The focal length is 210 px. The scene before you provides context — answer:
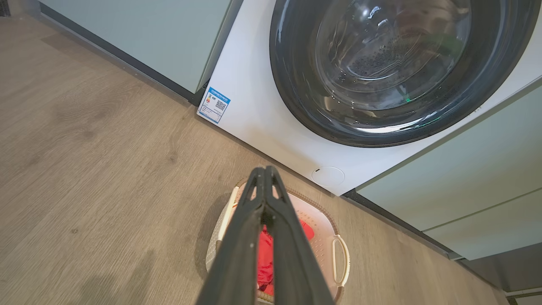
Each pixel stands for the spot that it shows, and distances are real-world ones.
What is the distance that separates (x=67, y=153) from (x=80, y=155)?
24 mm

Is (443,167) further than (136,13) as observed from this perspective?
Yes

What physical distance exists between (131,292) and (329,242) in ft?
1.403

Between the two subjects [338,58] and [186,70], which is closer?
[338,58]

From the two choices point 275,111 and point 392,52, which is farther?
point 275,111

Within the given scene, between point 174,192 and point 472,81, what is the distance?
710 mm

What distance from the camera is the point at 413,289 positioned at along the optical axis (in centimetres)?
77.4

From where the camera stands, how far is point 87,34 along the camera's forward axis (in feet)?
1.844

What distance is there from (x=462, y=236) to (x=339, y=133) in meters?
0.853

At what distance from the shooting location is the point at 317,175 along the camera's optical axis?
0.742m

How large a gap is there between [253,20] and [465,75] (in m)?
0.459

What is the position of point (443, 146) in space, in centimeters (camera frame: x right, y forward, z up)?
(49.3, 57.8, -0.2)

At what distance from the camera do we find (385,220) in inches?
37.17

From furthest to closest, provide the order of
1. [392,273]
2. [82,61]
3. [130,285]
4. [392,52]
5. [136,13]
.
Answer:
[392,273] > [82,61] > [136,13] > [392,52] > [130,285]

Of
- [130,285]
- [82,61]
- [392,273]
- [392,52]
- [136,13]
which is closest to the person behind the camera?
[130,285]

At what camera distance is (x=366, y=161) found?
0.650 metres

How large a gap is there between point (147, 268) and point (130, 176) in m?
0.211

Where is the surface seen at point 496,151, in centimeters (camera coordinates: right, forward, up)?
(64.3, 56.0, -1.5)

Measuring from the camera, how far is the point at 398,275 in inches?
30.53

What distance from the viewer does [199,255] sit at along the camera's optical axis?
46.1 cm

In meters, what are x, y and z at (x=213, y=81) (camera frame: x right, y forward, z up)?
(-0.157, 0.567, 0.177)

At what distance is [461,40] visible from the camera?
390 mm

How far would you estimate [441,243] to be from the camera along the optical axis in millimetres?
948
